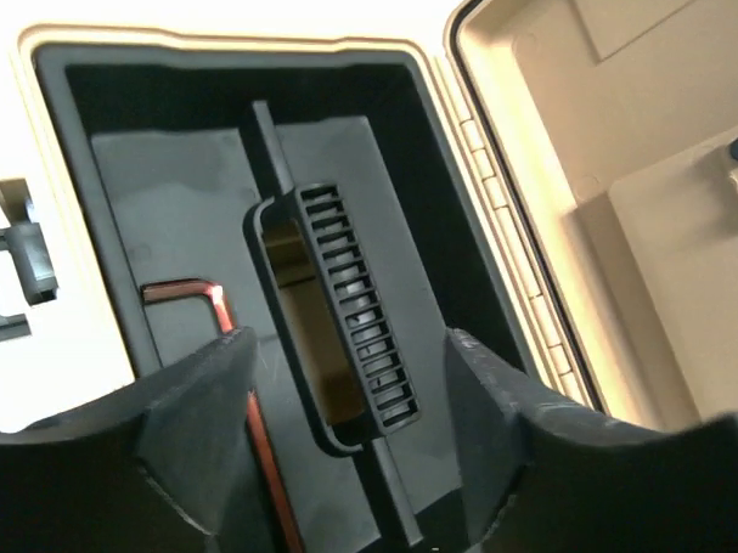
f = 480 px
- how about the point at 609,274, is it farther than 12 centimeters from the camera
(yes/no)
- Yes
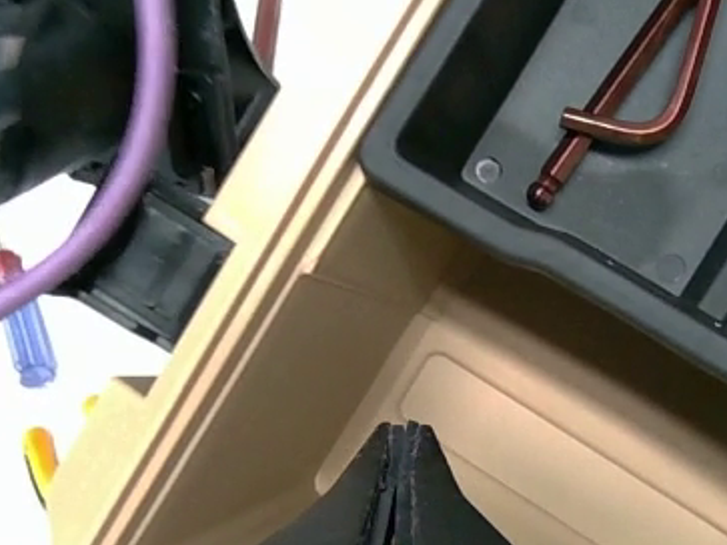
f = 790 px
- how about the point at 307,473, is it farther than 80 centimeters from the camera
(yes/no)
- No
